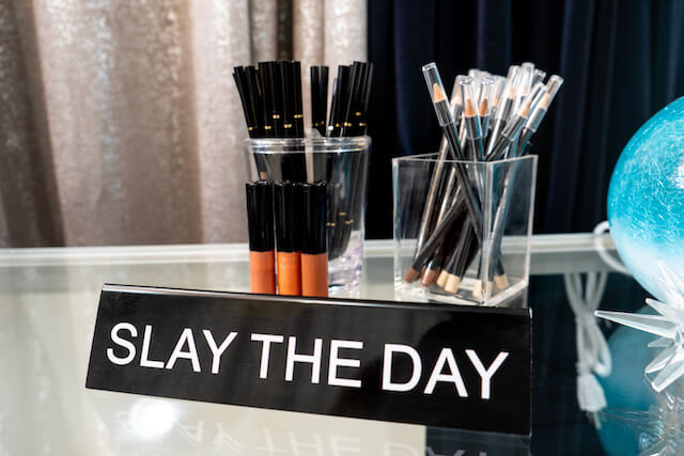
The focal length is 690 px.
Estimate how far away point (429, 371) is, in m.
0.319
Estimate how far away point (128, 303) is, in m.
0.352
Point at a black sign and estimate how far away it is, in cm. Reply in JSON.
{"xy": [320, 356], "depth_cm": 32.9}
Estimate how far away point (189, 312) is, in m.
0.345
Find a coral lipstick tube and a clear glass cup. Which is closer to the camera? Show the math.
Coral lipstick tube: pixel (314, 241), depth ≈ 38.4 cm
Clear glass cup: pixel (339, 191), depth ≈ 43.0 cm
Comparison: 38.4 < 43.0
Closer: coral lipstick tube
